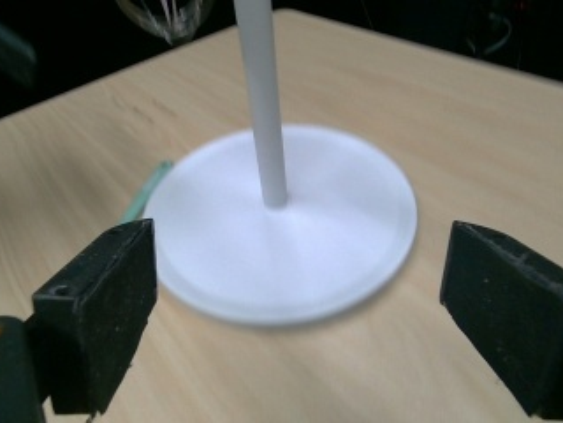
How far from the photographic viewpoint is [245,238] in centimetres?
27.4

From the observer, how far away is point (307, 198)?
0.299m

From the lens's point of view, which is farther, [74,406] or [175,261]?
[175,261]

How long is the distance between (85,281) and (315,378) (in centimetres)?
17.8

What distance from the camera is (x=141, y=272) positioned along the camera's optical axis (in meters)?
0.083

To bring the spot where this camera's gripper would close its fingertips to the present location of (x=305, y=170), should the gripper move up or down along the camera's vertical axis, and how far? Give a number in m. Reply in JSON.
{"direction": "up", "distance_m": 0.041}

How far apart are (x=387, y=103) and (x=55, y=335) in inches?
15.83

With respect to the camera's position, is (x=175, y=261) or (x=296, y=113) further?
(x=296, y=113)

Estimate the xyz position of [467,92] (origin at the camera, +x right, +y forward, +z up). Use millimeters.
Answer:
(196, 415, 126)

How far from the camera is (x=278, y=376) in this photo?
21.5 cm

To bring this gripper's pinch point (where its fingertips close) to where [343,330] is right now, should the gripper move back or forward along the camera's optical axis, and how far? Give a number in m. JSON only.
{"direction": "forward", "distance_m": 0.120}

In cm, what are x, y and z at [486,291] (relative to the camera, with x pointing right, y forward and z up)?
(4.3, 8.3, -1.7)

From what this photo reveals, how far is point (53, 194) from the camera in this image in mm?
337

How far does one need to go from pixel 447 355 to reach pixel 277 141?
163mm

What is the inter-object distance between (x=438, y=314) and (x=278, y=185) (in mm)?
134

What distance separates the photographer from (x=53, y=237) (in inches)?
11.79

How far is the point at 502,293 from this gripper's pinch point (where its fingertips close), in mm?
54

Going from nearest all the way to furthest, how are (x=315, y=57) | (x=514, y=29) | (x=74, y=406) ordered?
(x=74, y=406), (x=315, y=57), (x=514, y=29)

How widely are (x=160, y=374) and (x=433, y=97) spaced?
37.0 cm

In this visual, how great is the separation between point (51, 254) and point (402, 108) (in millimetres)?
352

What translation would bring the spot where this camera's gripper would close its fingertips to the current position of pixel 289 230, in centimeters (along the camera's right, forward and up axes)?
(0.2, 16.5, -0.7)

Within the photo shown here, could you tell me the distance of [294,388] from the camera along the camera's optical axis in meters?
0.210

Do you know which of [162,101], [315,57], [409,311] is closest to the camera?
[409,311]

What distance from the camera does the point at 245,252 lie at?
0.872 feet

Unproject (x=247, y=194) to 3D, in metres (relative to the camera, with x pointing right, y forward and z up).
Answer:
(-0.028, 0.307, 0.013)

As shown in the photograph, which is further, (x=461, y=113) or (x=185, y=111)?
(x=185, y=111)

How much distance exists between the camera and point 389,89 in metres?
0.430
